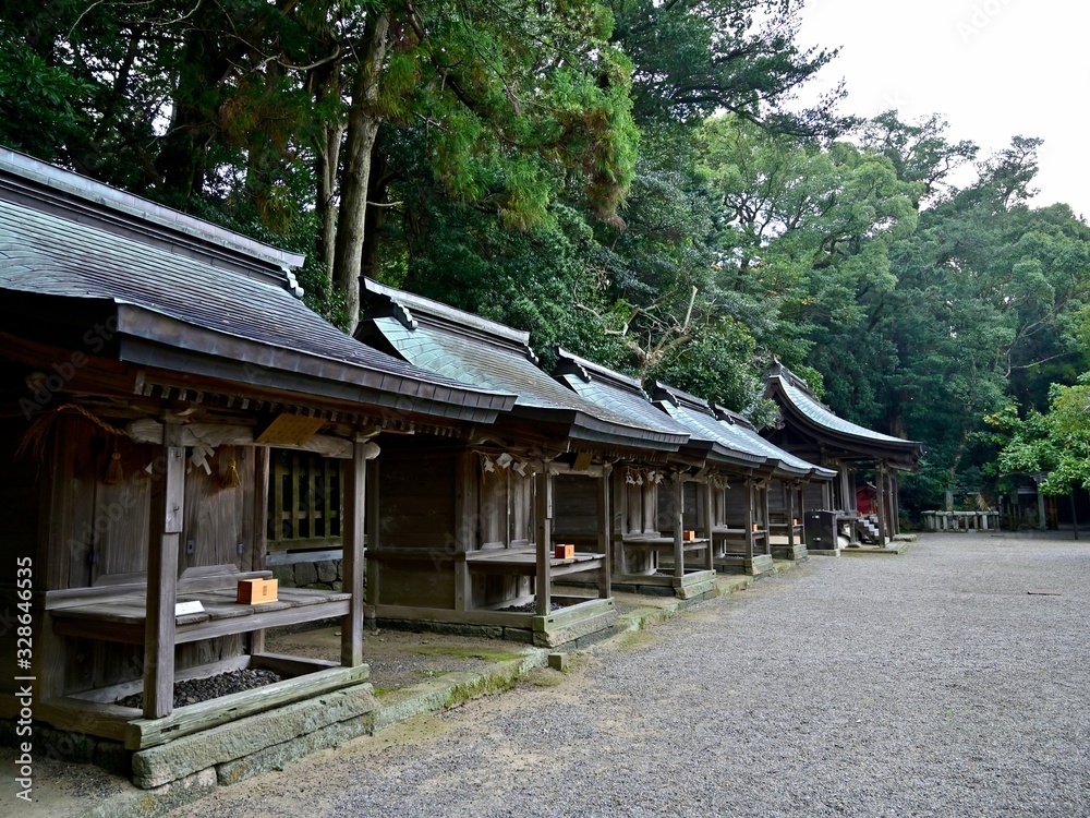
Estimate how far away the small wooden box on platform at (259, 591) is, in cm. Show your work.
Edge pixels: (237, 591), (277, 591)
Physical span: about 26.2 cm
Apparent span = 277 - 237 = 40 px
Focal length: about 750 px
Depth = focal length * physical span / apparent span = 750 * 26.2 / 40 = 491.2 cm
